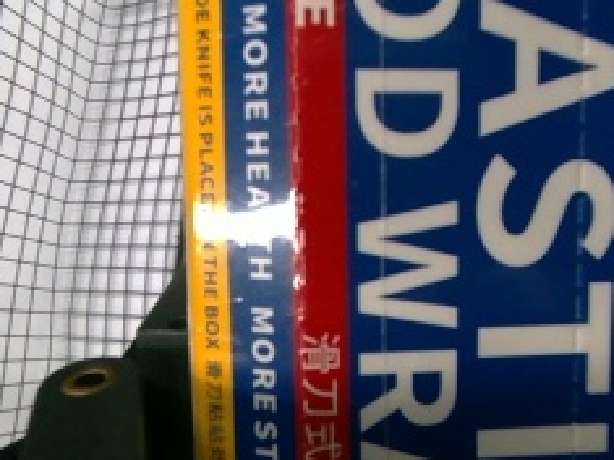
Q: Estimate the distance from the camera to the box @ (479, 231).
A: 6.4 centimetres
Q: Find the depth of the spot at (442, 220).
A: 6.4 centimetres
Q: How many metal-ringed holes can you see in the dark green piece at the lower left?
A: Just one.
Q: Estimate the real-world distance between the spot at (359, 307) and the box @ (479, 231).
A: 1.6 centimetres
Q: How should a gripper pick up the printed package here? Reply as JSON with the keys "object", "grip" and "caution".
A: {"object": "printed food wrap box", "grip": "close gently on two opposite sides of the box", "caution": "avoid crushing it, and watch for a cutter, since the print mentions a knife placed in the box"}
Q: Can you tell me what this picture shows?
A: It is a close-up of a blue, red and yellow box with English and Chinese lettering, beside a wire mesh and a dark piece with a metal eyelet.
